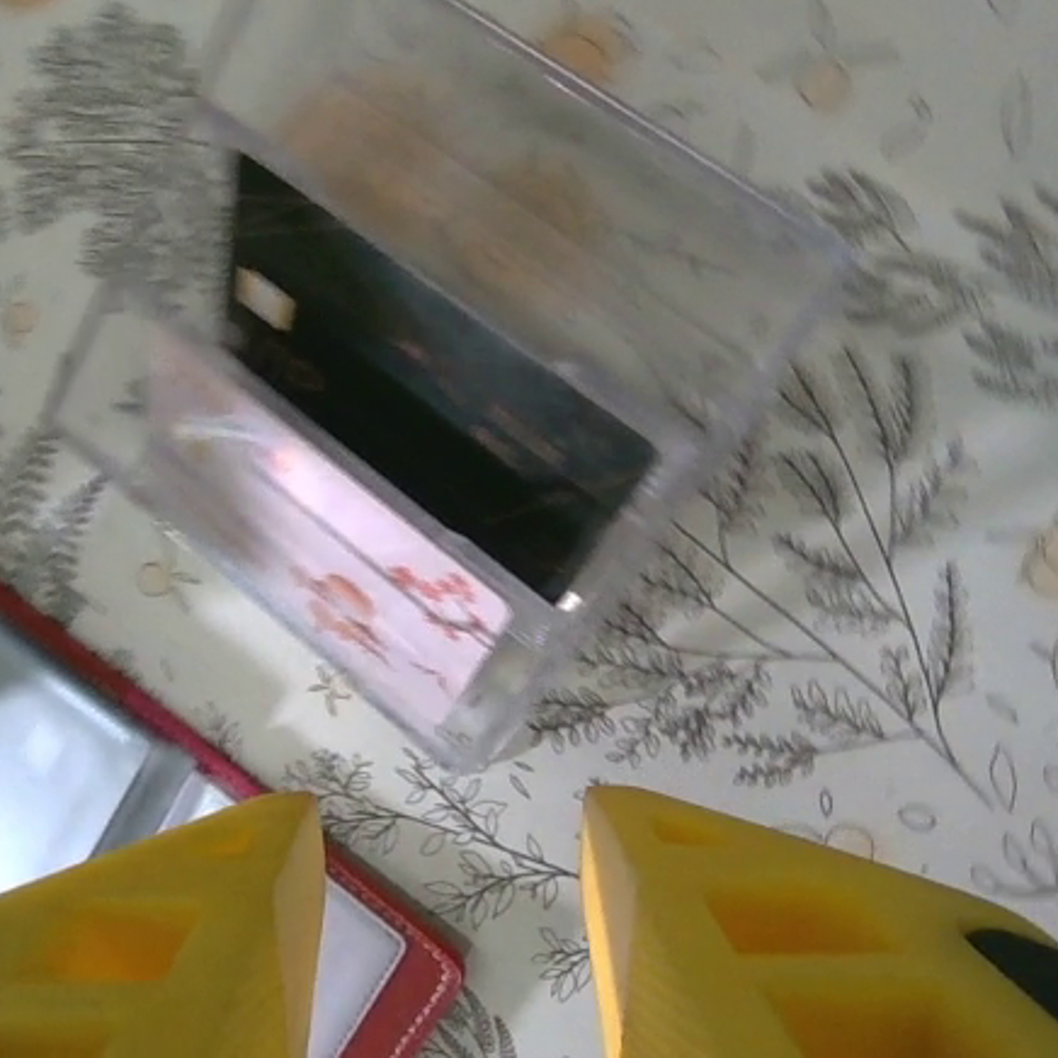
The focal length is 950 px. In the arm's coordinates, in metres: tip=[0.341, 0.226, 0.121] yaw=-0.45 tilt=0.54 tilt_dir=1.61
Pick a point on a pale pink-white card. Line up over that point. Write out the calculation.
Pale pink-white card: at (340, 566)
Where the gripper would land: (587, 659)
Gap right in the image ≈ -0.044 m
Gap up in the image ≈ 0.021 m
Image right, in the arm's axes = (cos(yaw), sin(yaw)) = (cos(-0.45), sin(-0.45)) = (0.900, -0.435)
Image up, in the arm's axes = (-sin(yaw), cos(yaw)) = (0.435, 0.900)
Move = gap right × image right + gap up × image up = -0.044 × (0.900, -0.435) + 0.021 × (0.435, 0.900) = (-0.030, 0.038) m
New position = tip + move = (0.341, 0.226) + (-0.030, 0.038) = (0.311, 0.264) m
Length of the move = √((-0.030)² + 0.038²) = 0.048 m
Lined up already (within 0.02 m)? 0.048 ≥ 0.02, so no
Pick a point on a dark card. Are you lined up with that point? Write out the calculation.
Dark card: at (430, 396)
Where the gripper would land: (587, 659)
Gap right in the image ≈ -0.020 m
Gap up in the image ≈ 0.051 m
Image right, in the arm's axes = (cos(yaw), sin(yaw)) = (cos(-0.45), sin(-0.45)) = (0.900, -0.435)
Image up, in the arm's axes = (-sin(yaw), cos(yaw)) = (0.435, 0.900)
Move = gap right × image right + gap up × image up = -0.020 × (0.900, -0.435) + 0.051 × (0.435, 0.900) = (0.004, 0.055) m
New position = tip + move = (0.341, 0.226) + (0.004, 0.055) = (0.345, 0.281) m
Length of the move = √(0.004² + 0.055²) = 0.055 m
Lined up (within 0.02 m)? 0.055 ≥ 0.02, so no
